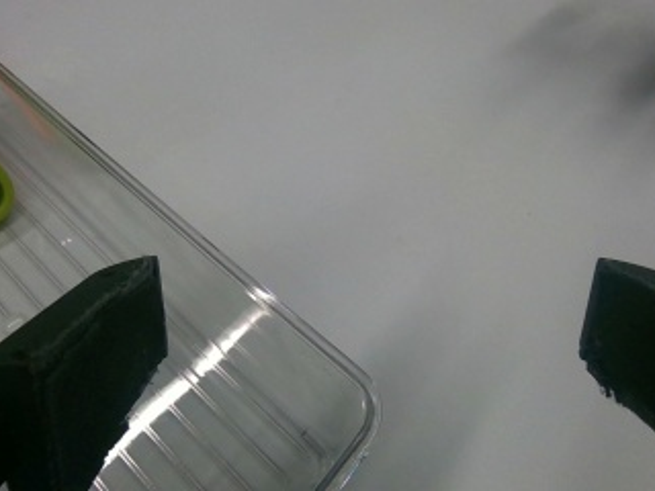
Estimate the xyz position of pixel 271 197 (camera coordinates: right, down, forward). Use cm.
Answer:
(-2.7, -2.3, 21.5)

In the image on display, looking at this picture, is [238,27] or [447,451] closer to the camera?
[447,451]

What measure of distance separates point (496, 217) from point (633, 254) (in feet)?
0.224

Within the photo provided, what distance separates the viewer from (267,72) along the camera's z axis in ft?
0.898

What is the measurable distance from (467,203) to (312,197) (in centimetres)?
7.9

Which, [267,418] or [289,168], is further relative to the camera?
[289,168]

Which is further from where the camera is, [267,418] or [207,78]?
[207,78]

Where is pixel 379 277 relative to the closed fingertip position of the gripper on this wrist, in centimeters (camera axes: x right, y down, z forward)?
(1.1, 0.7, 8.1)

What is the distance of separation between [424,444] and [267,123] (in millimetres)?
178

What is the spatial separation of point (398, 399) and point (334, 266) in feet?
0.202

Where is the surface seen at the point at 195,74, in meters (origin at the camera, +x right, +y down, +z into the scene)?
(-0.079, -0.103, 0.266)

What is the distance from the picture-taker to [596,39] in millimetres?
334

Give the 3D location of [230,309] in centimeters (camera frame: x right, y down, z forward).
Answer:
(-3.9, 2.6, 17.9)

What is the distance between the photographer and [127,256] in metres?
0.189

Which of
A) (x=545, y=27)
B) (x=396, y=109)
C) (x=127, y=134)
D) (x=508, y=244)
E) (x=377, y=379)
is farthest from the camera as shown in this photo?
(x=545, y=27)

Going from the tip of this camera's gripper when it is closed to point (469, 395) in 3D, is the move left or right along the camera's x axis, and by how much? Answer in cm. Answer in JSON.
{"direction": "right", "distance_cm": 4.2}

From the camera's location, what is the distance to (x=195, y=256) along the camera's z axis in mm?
192

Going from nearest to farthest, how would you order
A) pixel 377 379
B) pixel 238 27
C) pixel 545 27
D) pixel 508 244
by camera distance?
1. pixel 377 379
2. pixel 508 244
3. pixel 238 27
4. pixel 545 27

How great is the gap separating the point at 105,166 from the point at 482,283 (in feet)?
0.615

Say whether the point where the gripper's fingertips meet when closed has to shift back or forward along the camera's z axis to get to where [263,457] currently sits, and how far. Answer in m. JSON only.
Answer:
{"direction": "forward", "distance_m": 0.035}

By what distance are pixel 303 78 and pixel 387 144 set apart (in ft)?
0.239

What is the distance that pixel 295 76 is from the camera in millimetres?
273

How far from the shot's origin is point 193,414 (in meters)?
0.154

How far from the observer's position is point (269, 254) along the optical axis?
19.6 cm

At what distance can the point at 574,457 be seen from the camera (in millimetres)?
157

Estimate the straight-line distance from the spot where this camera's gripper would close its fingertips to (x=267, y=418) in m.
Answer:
0.077

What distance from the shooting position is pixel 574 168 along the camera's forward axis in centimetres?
24.6
